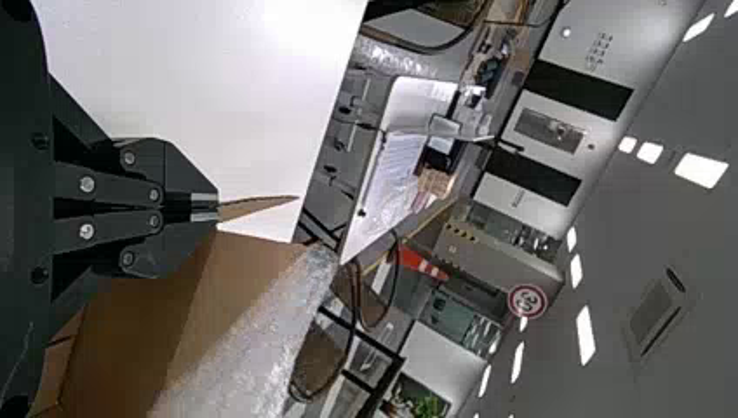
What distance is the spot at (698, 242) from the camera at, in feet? 11.3 feet
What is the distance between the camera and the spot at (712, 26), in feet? 21.2 feet
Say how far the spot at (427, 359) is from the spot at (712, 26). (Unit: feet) 26.7 feet
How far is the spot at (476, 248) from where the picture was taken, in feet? 26.5 feet
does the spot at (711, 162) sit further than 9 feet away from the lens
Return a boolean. true
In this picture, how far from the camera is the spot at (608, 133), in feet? 28.0 feet
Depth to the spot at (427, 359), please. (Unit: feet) 26.8 feet
